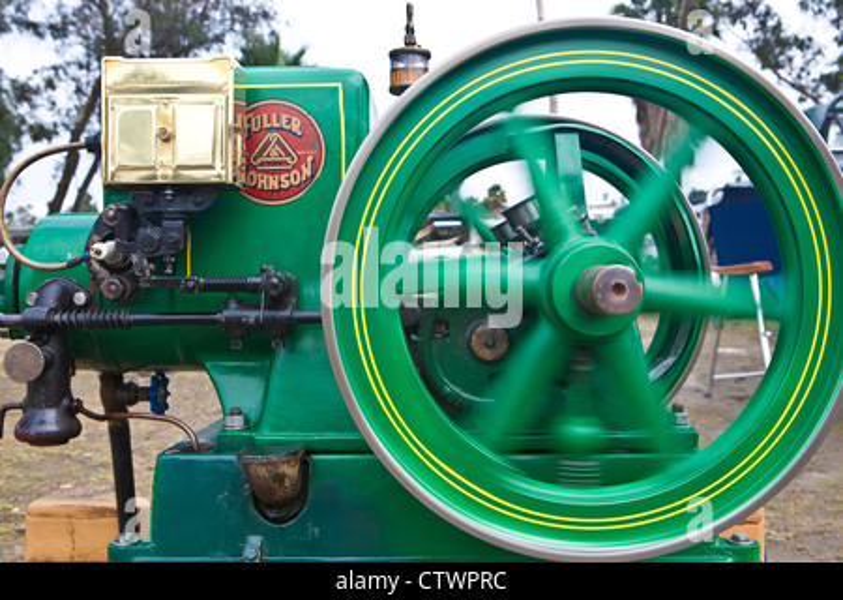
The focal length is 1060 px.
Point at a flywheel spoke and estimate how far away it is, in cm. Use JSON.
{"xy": [465, 282], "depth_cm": 98.7}
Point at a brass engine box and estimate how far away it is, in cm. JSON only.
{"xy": [171, 122], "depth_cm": 97.2}
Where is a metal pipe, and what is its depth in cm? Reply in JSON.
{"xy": [120, 450], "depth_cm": 123.1}
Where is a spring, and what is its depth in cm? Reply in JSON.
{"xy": [90, 319], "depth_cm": 101.0}
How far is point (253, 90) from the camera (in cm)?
103.9
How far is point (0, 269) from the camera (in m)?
1.106
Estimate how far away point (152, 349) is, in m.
1.096
